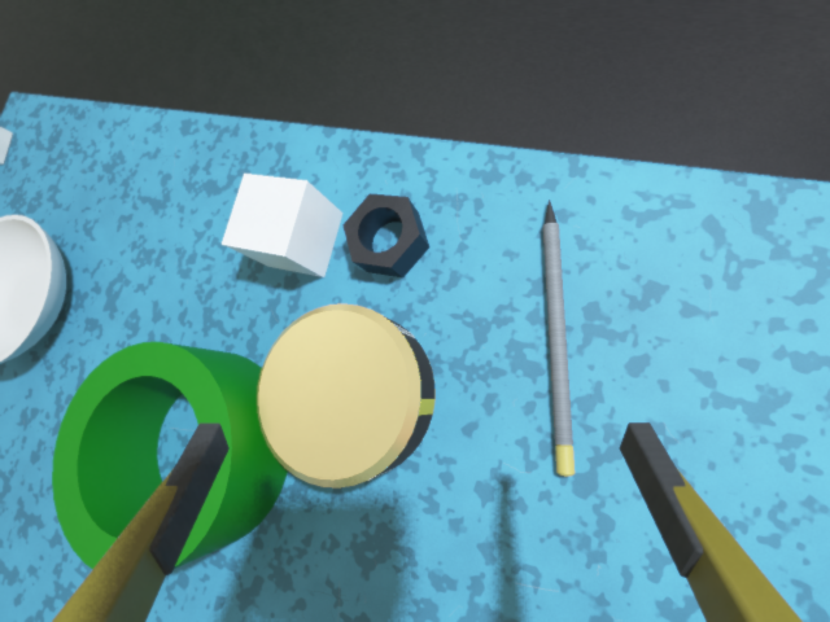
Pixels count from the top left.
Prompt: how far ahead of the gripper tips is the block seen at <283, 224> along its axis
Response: Roughly 13.7 centimeters

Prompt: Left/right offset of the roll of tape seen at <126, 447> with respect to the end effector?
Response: Left by 16.6 centimeters

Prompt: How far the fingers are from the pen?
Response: Roughly 11.7 centimeters

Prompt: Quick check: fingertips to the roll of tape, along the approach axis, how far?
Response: Roughly 9.2 centimeters

